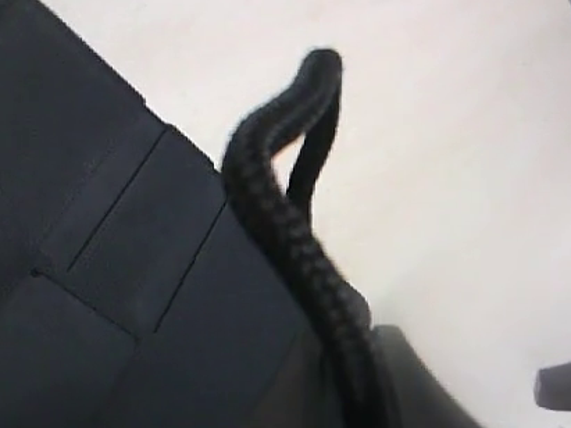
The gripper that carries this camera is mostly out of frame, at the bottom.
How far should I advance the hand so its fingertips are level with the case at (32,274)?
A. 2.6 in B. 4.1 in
B
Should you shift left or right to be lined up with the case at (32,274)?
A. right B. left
B
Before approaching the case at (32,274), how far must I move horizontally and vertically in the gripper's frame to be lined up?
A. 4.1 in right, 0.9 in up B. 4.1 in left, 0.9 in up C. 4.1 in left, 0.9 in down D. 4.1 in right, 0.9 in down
C
